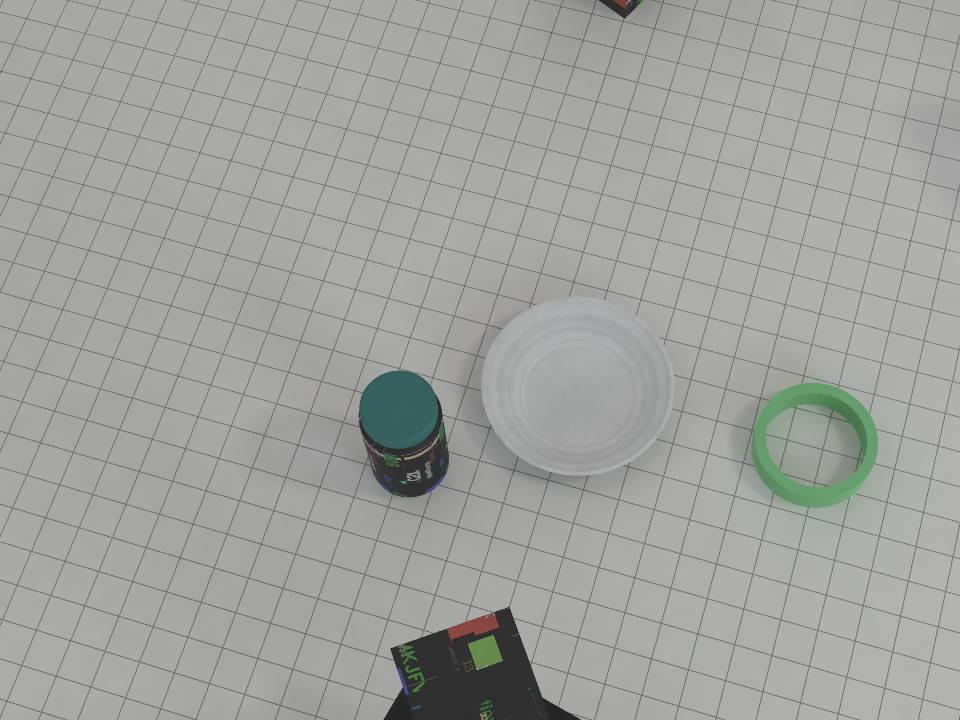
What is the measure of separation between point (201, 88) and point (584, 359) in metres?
0.411

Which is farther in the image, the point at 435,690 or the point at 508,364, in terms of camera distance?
the point at 508,364

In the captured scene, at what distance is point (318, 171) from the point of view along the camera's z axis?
56.06 inches

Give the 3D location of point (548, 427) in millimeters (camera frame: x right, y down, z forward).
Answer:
(53, 52, 1324)

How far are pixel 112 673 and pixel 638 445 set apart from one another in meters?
0.427

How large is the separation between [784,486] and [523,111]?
0.393 metres

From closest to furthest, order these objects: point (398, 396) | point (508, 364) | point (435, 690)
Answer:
point (435, 690)
point (398, 396)
point (508, 364)

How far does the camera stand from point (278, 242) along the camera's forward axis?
4.591 ft

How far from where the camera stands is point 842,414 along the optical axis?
132.1cm

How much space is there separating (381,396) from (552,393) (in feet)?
0.576

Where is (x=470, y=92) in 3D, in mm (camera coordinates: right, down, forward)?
(-8, -226, 1448)

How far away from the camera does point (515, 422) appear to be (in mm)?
1318

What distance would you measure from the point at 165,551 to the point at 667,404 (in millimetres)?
398

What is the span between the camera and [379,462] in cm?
124.6

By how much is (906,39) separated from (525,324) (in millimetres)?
423

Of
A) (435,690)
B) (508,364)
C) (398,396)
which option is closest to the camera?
(435,690)

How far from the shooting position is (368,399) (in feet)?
3.977

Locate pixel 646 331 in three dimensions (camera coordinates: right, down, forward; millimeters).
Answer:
(130, -22, 1331)

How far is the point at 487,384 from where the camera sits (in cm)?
131.9

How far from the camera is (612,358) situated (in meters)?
1.344

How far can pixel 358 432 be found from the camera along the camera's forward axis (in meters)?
1.332

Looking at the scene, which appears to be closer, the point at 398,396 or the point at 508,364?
the point at 398,396
